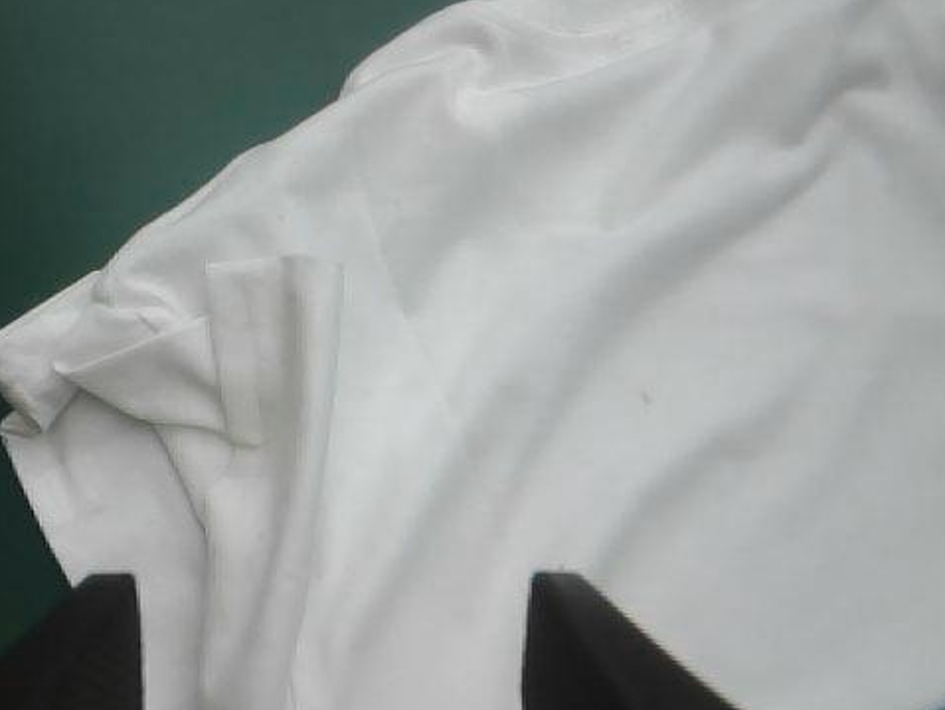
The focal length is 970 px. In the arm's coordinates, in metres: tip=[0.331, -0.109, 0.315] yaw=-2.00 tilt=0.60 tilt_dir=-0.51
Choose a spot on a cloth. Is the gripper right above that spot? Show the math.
Cloth: at (598, 355)
Where the gripper would land: (307, 627)
Gap right in the picture ≈ 0.113 m
Gap up in the picture ≈ 0.097 m
Picture right, in the arm's axes = (cos(yaw), sin(yaw)) = (cos(-2.00), sin(-2.00)) = (-0.416, -0.909)
Picture up, in the arm's axes = (-sin(yaw), cos(yaw)) = (0.909, -0.416)
Move = gap right × picture right + gap up × picture up = 0.113 × (-0.416, -0.909) + 0.097 × (0.909, -0.416) = (0.041, -0.143) m
New position = tip + move = (0.331, -0.109) + (0.041, -0.143) = (0.372, -0.252) m
Length of the move = √(0.041² + (-0.143)²) = 0.149 m
Lined up (within 0.02 m)? 0.149 ≥ 0.02, so no
